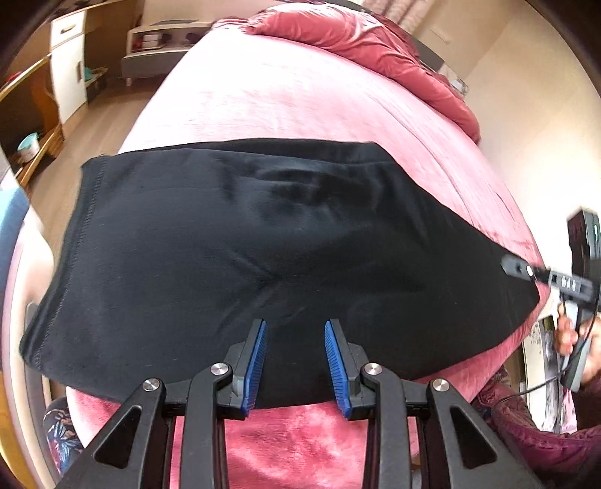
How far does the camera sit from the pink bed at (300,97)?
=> 0.311 m.
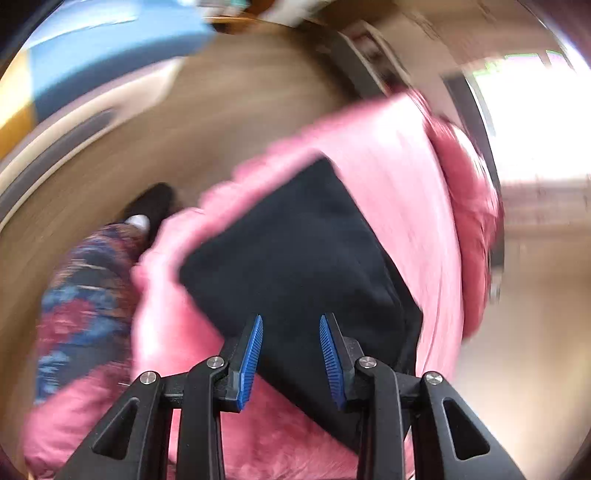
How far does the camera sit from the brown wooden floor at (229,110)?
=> 0.656 m.
